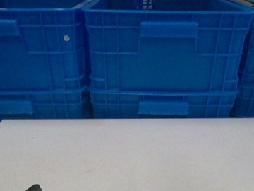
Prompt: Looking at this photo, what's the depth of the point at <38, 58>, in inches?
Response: approximately 22.0 inches

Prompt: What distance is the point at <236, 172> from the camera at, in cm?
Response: approximately 43.2 centimetres

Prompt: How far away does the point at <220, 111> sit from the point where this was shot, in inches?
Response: approximately 23.8 inches

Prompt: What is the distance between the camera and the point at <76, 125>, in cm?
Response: approximately 56.9 centimetres

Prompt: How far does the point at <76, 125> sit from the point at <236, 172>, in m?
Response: approximately 0.310 metres

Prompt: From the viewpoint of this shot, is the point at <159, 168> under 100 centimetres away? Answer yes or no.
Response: yes

